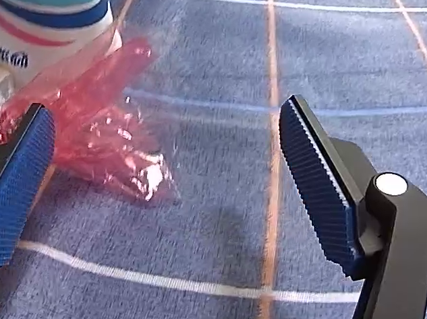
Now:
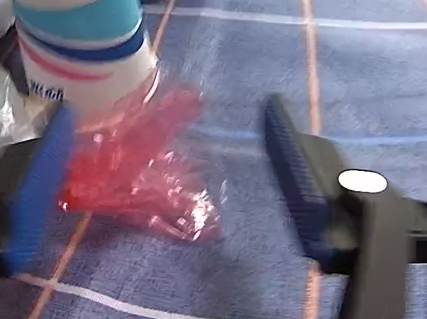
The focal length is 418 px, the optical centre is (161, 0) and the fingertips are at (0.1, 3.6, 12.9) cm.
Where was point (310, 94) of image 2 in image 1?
[269, 68]
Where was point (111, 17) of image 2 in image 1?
out of view
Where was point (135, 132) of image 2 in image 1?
[95, 96]
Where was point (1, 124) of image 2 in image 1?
out of view
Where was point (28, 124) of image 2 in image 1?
out of view
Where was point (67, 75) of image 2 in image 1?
[31, 40]
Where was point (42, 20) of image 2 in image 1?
out of view
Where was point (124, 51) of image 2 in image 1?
[87, 19]
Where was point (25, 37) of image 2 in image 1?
out of view
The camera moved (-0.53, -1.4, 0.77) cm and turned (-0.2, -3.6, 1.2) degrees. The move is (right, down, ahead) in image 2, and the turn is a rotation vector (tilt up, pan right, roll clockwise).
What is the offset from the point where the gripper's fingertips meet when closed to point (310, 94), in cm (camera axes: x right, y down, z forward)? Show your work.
Same point in image 1: (269, 68)
Lens distortion: too large to triangulate
Depth by eye ≈ 19.4 cm
Right of the camera ≈ 7.4 cm
Down from the camera ≈ 4.7 cm
From the fingertips = (right, down, depth) − fingertips = (7.4, 4.7, 19.4) − (0.1, 3.6, 12.9) = (7.3, 1.1, 6.5) cm
Would closing now pinch that exact spot? no
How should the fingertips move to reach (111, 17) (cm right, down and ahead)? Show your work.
Same point in image 1: out of view, so can't triangulate
Depth by eye ≈ 17.2 cm
Right of the camera = (x − centre x) × depth ÷ focal length = (111 − 161) × 17.2 ÷ 418 = -2.1 cm
Down from the camera = (y − centre y) × depth ÷ focal length = (17 − 0) × 17.2 ÷ 418 = 0.7 cm
From the fingertips = (right, down, depth) − fingertips = (-2.1, 0.7, 17.2) − (0.1, 3.6, 12.9) = (-2.2, -2.9, 4.3) cm
Would closing now pinch that exact spot? no
